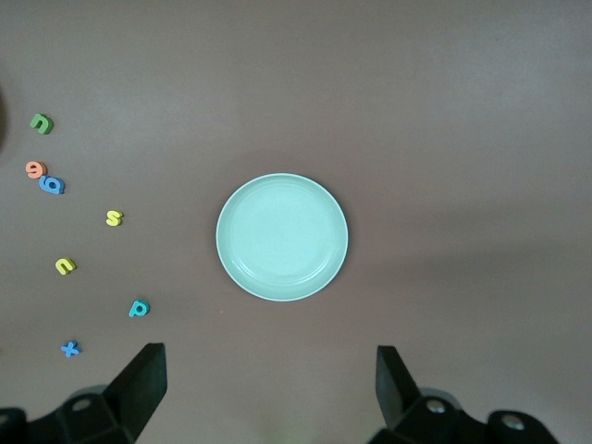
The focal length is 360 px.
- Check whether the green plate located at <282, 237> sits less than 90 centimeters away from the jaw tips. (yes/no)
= Yes.
